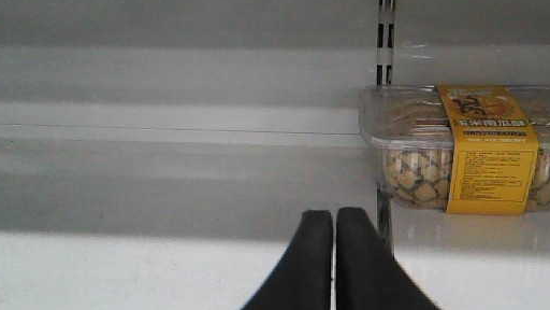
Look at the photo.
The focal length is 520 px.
Operator: To grasp the yellow label @ column 486, row 149, what opening width is needed? No need to be exact. Tell me briefly.
Robot: I'd put it at 7 centimeters.
Operator: How far away from the viewer does the yellow label @ column 486, row 149 sit? No need to be exact. Tell me briefly.
Robot: The depth is 47 centimeters.
